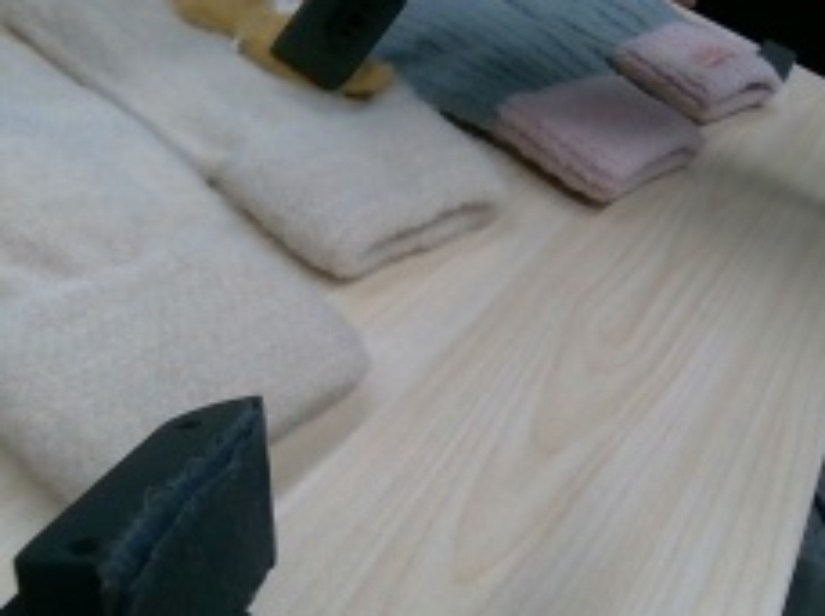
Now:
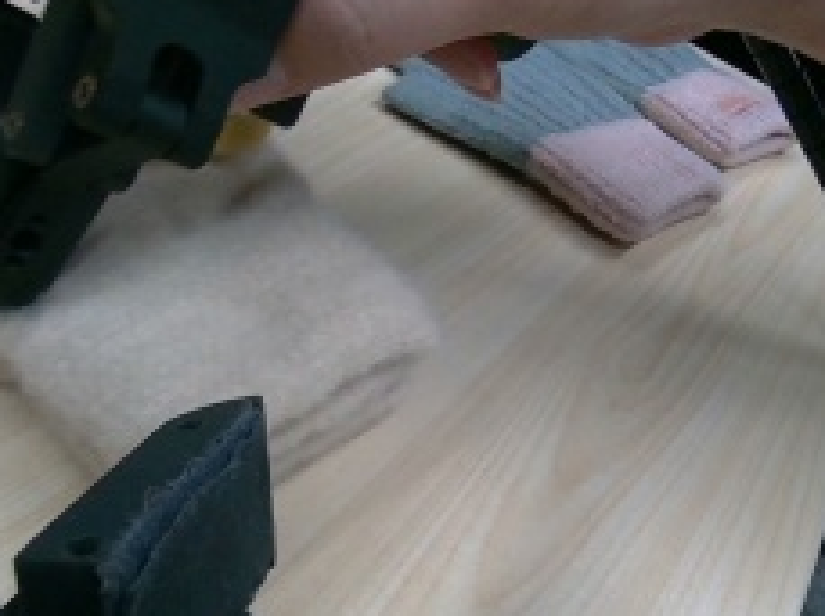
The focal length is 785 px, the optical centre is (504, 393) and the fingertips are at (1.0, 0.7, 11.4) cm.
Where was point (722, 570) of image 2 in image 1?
[711, 534]
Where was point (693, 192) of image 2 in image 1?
[669, 148]
